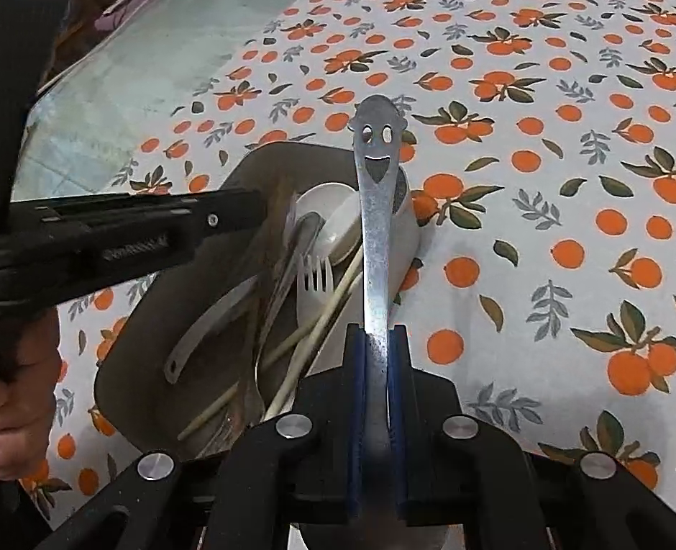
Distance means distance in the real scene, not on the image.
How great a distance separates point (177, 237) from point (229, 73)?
0.416 m

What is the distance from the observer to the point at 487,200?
0.284 m

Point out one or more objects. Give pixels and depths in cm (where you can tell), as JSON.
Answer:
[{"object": "tablecloth", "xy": [665, 192], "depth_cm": 24.2}, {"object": "metal tray", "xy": [262, 170], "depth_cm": 29.9}, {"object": "fork", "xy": [315, 282], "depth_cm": 26.9}, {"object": "glass-topped table", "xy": [206, 19]}, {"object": "white ceramic spoon", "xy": [331, 214], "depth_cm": 27.5}, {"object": "smiley-face handle", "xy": [377, 206], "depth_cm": 13.9}]

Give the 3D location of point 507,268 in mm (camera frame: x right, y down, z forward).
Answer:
(102, -3, 254)

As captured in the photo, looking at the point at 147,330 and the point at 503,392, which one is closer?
the point at 503,392

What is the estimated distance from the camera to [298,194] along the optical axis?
0.300 m

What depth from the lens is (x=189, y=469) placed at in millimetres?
76

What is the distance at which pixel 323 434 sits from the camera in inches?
3.31

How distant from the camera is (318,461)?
78mm

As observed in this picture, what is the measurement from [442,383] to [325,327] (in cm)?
15.8

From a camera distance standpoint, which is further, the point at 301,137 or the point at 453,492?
the point at 301,137

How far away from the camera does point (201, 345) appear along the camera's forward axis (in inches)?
10.99

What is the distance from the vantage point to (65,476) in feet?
0.851

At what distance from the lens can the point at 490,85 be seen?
34.5cm

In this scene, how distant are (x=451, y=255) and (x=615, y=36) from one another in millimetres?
321

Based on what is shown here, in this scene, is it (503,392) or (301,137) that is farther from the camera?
(301,137)

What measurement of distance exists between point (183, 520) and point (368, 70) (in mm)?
417

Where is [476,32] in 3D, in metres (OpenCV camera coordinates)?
(0.142, -0.251, 0.396)
